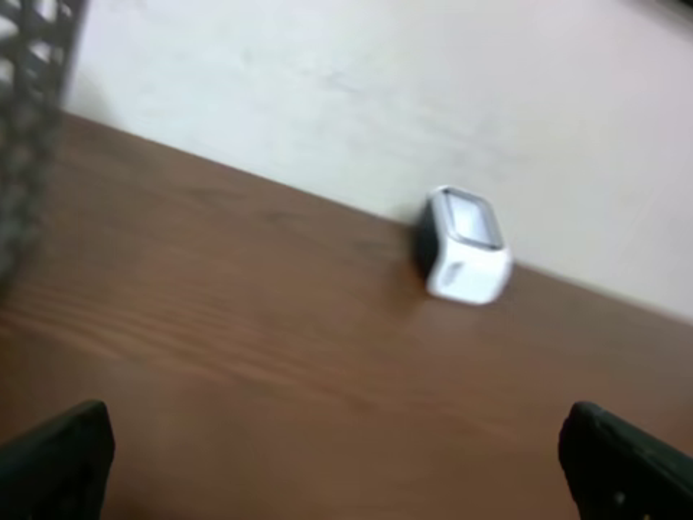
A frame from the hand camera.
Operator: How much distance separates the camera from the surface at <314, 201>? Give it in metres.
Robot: 0.61 metres
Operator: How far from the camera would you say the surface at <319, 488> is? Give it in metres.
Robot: 0.28 metres
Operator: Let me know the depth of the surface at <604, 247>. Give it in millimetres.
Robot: 731 millimetres
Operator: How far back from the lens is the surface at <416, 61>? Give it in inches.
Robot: 22 inches
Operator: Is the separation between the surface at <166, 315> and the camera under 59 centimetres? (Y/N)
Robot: Y
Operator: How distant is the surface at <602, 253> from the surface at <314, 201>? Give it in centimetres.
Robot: 46 centimetres
